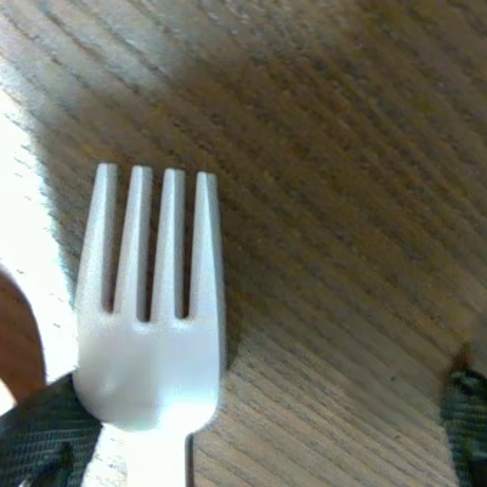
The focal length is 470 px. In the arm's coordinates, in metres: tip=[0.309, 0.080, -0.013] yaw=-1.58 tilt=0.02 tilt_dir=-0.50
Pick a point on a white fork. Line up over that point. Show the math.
White fork: at (146, 374)
Going straight down, the gripper lands at: (263, 391)
Offset right in the picture ~ -0.019 m
Offset up in the picture ~ 0.016 m
Picture right, in the arm's axes = (cos(yaw), sin(yaw)) = (cos(-1.58), sin(-1.58)) = (-0.009, -1.000)
Picture up, in the arm's axes = (-sin(yaw), cos(yaw)) = (1.000, -0.009)
Move = offset right * picture right + offset up * picture up = -0.019 * (-0.009, -1.000) + 0.016 * (1.000, -0.009) = (0.016, 0.019) m
Goal = tip + move = (0.309, 0.080) + (0.016, 0.019) = (0.325, 0.099) m
Distance to move = sqrt(0.016**2 + 0.019**2) = 0.025 m
Lined up to begin with (within 0.02 m)? 0.025 >= 0.02, so no
